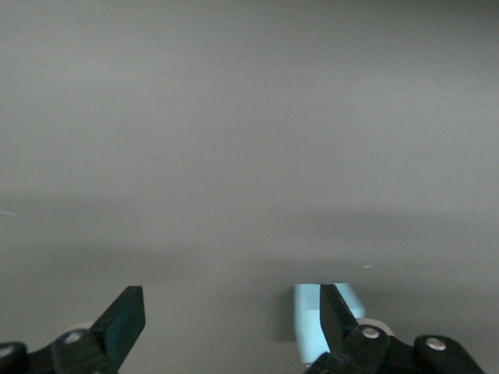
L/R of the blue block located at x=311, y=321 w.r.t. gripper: right
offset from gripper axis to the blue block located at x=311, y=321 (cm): 7.5 to the right, 9.6 down
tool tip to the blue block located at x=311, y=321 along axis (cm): 15.8
